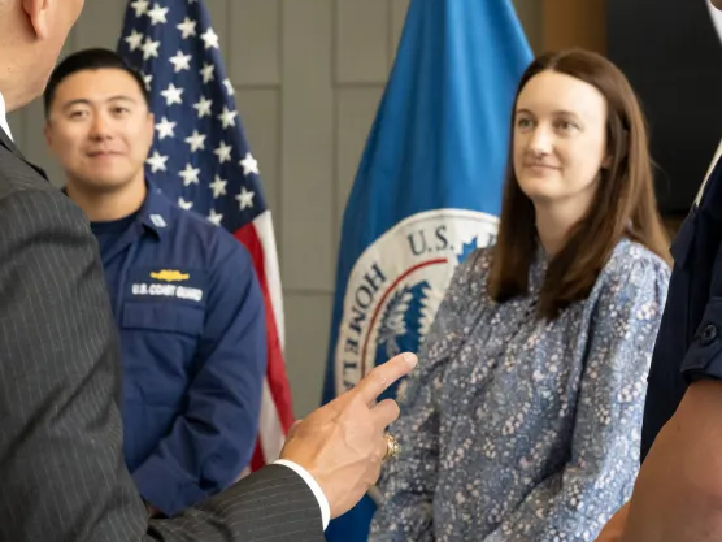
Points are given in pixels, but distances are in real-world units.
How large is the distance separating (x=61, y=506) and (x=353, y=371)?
1860mm

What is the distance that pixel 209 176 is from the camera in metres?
2.99

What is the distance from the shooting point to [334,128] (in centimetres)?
425

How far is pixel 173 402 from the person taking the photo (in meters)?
2.37

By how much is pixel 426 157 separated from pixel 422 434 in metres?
0.93

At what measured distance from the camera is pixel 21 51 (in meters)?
1.08

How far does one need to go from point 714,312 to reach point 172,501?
56.0 inches

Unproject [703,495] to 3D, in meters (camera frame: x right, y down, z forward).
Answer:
(0.25, 0.16, 1.01)

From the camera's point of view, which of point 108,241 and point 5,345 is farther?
point 108,241

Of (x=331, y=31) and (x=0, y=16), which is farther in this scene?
(x=331, y=31)

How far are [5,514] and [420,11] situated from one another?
6.99 feet

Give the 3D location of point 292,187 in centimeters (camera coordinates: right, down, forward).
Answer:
(-21, -25, 429)

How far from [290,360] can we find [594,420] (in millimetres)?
2605

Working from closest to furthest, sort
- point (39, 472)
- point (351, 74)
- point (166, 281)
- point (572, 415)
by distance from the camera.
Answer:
point (39, 472), point (572, 415), point (166, 281), point (351, 74)

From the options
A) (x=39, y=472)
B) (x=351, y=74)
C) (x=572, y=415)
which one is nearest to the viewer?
(x=39, y=472)

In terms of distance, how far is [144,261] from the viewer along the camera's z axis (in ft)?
7.84

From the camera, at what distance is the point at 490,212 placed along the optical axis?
2.73 metres

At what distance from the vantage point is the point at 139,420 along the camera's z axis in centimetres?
234

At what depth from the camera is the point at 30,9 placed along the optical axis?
1.07 meters

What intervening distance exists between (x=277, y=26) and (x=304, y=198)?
536 millimetres

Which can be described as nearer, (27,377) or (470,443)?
(27,377)

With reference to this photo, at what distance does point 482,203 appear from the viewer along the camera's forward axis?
2732 mm

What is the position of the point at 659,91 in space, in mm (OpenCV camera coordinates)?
(803, -483, 3723)
